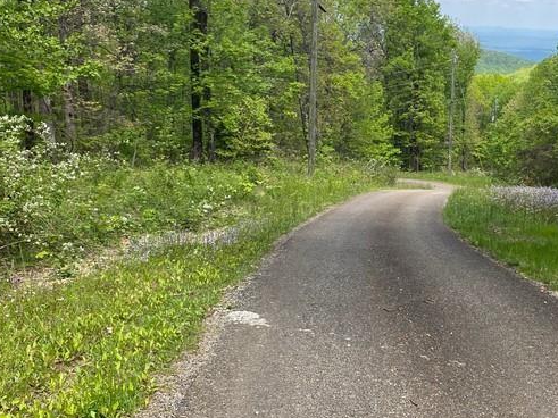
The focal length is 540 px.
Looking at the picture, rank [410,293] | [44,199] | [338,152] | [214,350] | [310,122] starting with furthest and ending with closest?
[338,152]
[310,122]
[44,199]
[410,293]
[214,350]

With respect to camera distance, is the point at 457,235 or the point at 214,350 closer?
the point at 214,350

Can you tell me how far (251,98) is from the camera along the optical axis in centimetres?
2185

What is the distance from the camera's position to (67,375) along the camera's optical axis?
4564mm

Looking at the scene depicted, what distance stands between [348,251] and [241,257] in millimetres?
2073

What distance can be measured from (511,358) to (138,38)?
18832 millimetres

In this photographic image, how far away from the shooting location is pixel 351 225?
1325cm

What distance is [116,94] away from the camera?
23.6 metres

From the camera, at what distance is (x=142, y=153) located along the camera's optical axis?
21.4 m

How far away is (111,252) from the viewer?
30.5 ft

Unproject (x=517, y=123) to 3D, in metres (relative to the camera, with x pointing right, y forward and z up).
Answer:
(15.31, 33.16, 5.52)

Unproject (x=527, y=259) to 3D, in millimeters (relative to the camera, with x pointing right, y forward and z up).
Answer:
(4112, 8578, -823)

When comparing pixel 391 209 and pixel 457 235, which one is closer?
pixel 457 235

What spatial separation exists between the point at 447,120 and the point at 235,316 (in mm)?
43008

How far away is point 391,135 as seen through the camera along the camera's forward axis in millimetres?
43308

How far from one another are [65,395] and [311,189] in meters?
16.1

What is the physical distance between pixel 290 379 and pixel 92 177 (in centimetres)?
1010

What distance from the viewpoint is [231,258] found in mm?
8669

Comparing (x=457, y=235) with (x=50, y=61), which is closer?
(x=457, y=235)

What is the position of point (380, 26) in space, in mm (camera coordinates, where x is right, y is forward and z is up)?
(8113, 41978, 14492)

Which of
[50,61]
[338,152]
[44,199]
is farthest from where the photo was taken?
[338,152]

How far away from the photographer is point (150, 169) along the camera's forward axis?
17.2 meters

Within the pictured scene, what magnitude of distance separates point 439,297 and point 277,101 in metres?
23.6
